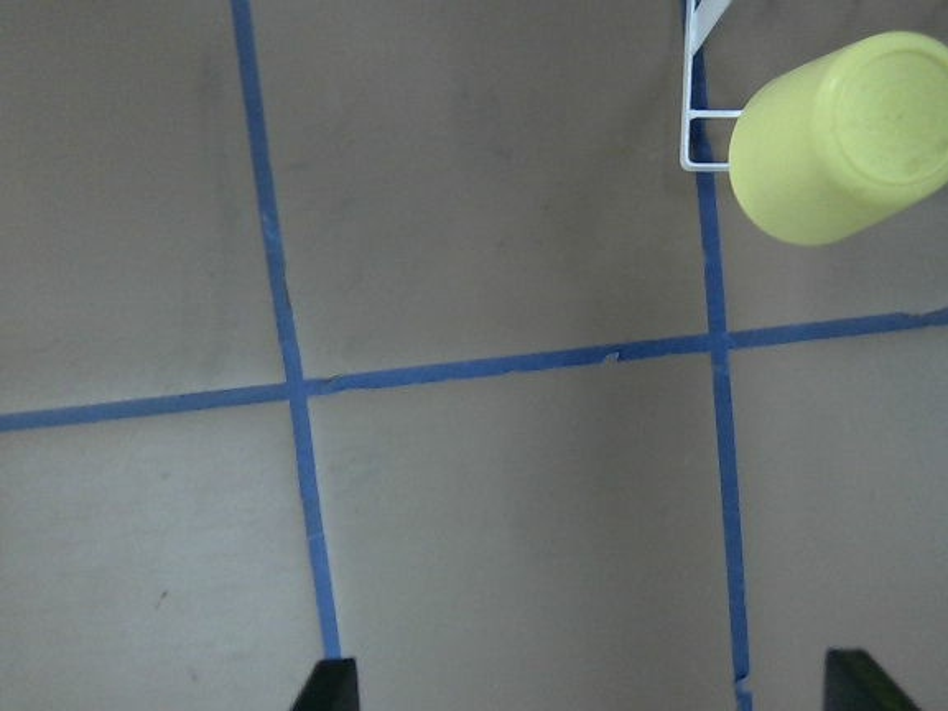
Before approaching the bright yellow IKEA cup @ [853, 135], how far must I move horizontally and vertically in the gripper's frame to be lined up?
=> 97 millimeters right / 137 millimeters up
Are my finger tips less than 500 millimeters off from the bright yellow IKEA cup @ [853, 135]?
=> yes
